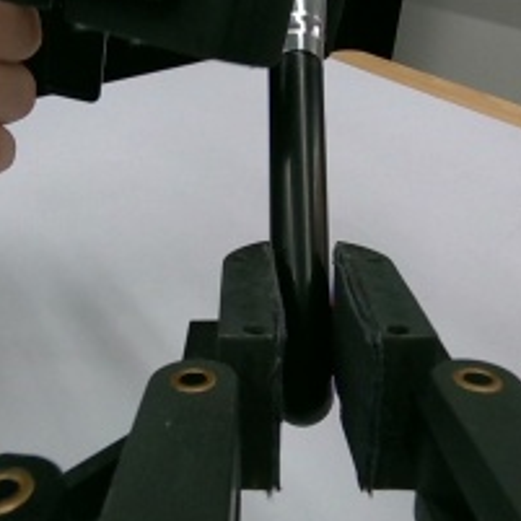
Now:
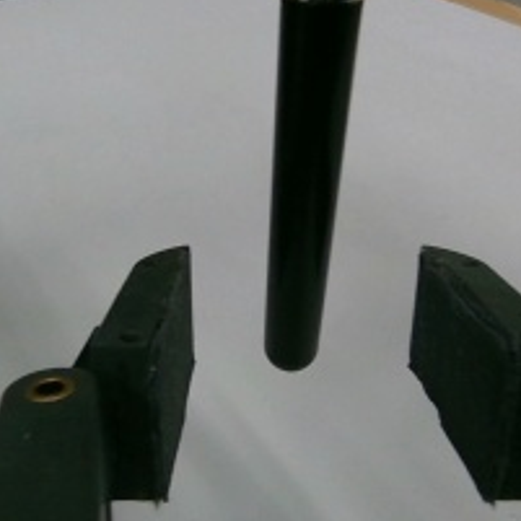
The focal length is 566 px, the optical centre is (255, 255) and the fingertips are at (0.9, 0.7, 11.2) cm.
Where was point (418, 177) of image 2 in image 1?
[406, 261]
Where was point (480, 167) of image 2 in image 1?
[462, 251]
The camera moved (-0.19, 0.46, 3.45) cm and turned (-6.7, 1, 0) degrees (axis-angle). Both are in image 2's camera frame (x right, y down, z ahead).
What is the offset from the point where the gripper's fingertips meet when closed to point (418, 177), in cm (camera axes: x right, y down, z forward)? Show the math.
Same point in image 1: (406, 261)
Lens distortion: small
Corrected for the turn = (406, 261) rotated by (6.7, -1, 0) degrees = (396, 195)
Disparity in x = 396 - 418 = -22 px
Pixels from centre = 396 - 255 = 141 px
Depth = (focal length × move right - pixels from centre × move ahead) / disparity = (566 × (-0.19) - 141 × 3.45) / (-22) = (-107.54 - 486.45) / (-22) = -593.99 / (-22) = 27.0 cm
Right of the camera = (x - centre x) × depth / focal length = (418 - 255) × 27.0 / 566 = 7.8 cm
Down from the camera = (y - centre y) × depth / focal length = (177 - 255) × 27.0 / 566 = -3.7 cm
From the fingertips = (right, down, depth) - fingertips = (7.8, -3.7, 27.0) - (0.9, 0.7, 11.2) = (6.9, -4.4, 15.8) cm
Between the fingers? no
